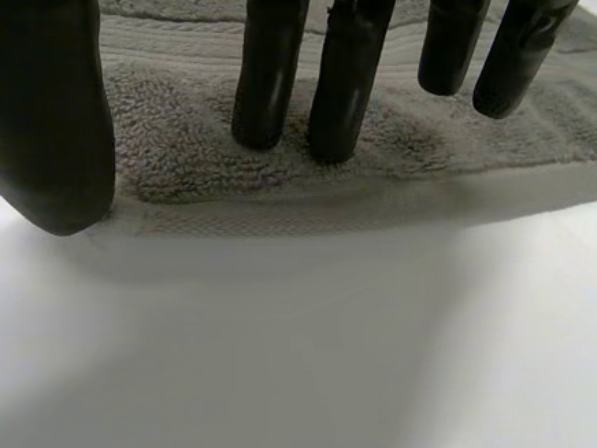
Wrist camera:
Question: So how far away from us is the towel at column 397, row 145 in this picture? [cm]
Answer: 18.6 cm

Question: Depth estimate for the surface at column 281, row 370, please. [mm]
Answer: 123 mm

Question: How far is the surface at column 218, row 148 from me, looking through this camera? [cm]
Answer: 15.3 cm

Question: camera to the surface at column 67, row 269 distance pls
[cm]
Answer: 12.0 cm

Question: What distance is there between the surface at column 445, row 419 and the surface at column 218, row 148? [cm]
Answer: 9.3 cm

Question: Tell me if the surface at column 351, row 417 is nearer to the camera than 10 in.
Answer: Yep

